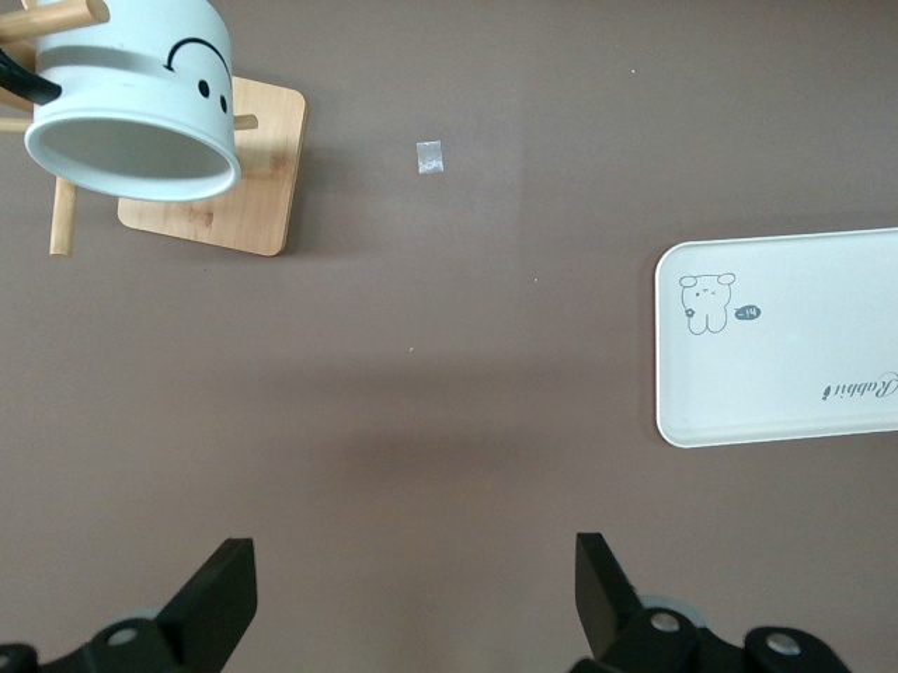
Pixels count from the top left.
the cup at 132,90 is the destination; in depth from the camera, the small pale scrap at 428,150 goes closer
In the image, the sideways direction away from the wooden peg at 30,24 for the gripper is right.
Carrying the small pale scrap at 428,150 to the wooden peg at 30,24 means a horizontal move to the left in the frame.
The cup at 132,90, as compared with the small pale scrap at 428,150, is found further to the left in the image.
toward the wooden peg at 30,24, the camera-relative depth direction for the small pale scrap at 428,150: closer
